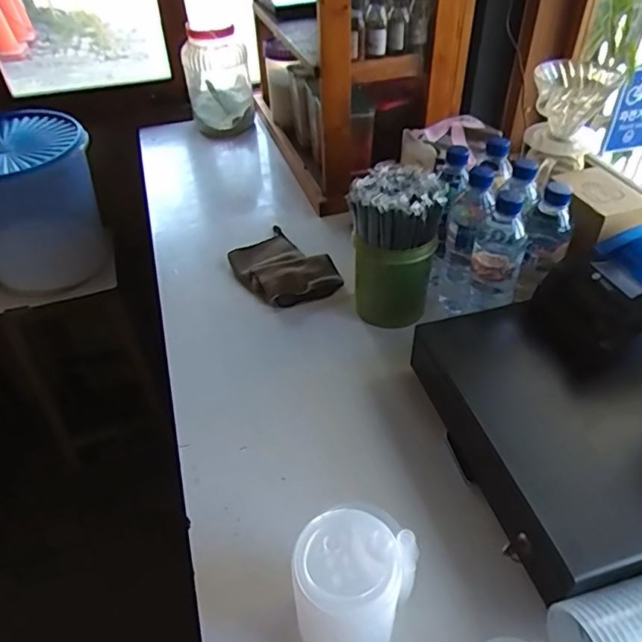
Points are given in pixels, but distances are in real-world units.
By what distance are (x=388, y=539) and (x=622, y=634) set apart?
0.679 ft

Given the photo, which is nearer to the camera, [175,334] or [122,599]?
[175,334]

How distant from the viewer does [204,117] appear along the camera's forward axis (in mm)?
1277

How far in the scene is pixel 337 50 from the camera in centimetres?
85.9

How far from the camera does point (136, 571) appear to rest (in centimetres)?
154.7

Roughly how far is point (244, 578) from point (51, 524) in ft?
4.014

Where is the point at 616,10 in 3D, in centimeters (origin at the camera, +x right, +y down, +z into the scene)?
(56.6, -59.6, 102.6)

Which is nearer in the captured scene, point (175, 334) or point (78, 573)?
point (175, 334)

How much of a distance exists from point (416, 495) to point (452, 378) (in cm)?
15.4

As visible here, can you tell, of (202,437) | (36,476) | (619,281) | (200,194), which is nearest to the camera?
(619,281)

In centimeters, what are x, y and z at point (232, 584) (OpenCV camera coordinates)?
(-8.8, 26.2, 53.4)

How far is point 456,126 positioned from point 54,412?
124.3 cm

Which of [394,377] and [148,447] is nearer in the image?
[394,377]

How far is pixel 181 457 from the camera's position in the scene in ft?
2.142

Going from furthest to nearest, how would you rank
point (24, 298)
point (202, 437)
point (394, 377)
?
point (24, 298) → point (394, 377) → point (202, 437)

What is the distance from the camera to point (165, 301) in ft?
2.720

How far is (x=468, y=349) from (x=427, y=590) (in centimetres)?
28.8

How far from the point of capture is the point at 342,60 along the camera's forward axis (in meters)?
0.871

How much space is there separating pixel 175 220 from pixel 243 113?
0.419 m

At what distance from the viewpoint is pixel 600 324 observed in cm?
59.2

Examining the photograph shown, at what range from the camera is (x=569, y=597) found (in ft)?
1.523

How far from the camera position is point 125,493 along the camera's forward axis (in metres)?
1.555

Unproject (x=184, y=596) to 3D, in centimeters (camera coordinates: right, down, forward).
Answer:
(-39.6, 79.9, 155.5)
